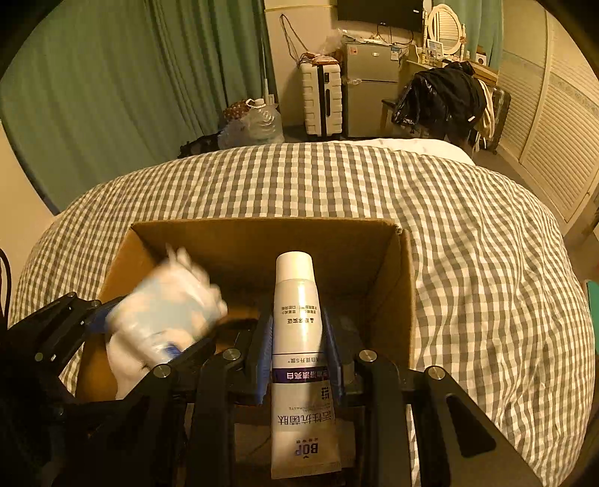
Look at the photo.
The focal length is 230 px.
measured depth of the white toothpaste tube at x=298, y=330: 10.2 cm
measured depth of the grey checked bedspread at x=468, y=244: 22.7 cm
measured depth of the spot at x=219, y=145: 162.5 cm
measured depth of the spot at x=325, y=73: 121.9 cm
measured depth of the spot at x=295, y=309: 10.9 cm
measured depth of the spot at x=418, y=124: 91.4 cm
